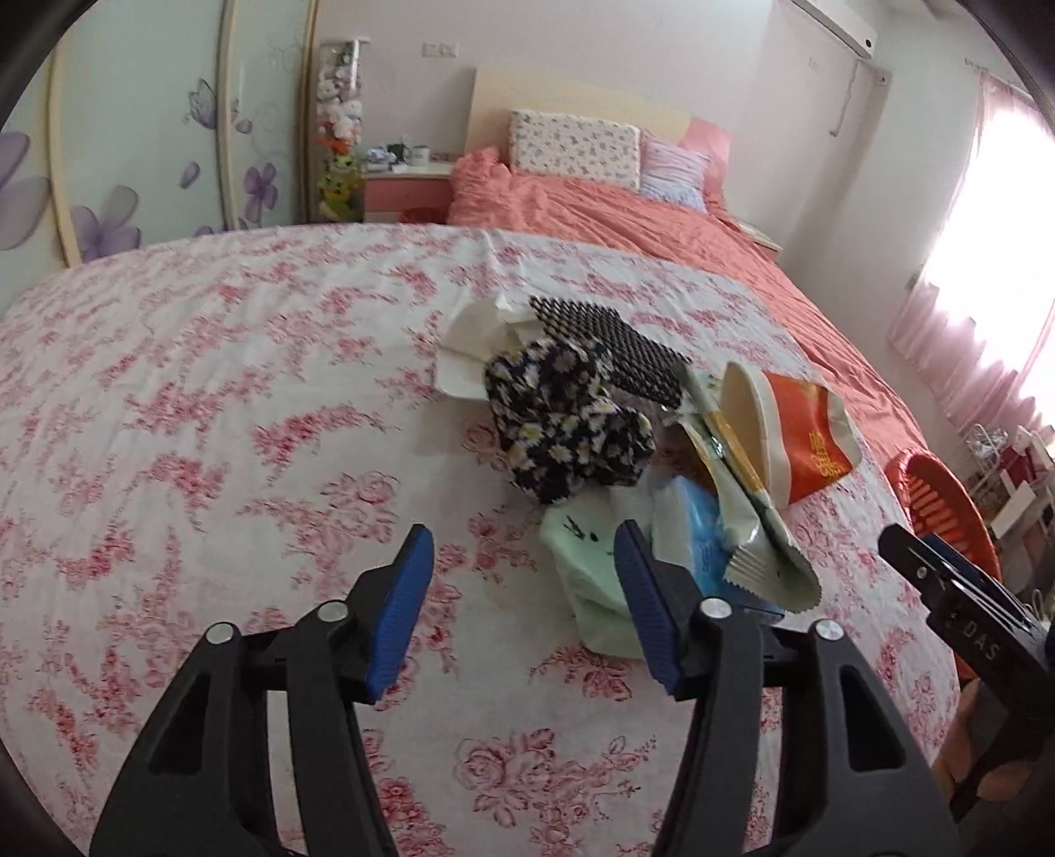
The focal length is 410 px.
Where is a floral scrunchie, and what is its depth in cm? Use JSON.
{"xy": [558, 420], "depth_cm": 15.4}
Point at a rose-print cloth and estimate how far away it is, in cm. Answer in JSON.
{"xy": [225, 426], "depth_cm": 17.4}
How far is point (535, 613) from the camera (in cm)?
14.7
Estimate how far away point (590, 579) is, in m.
0.133
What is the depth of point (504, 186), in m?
1.372
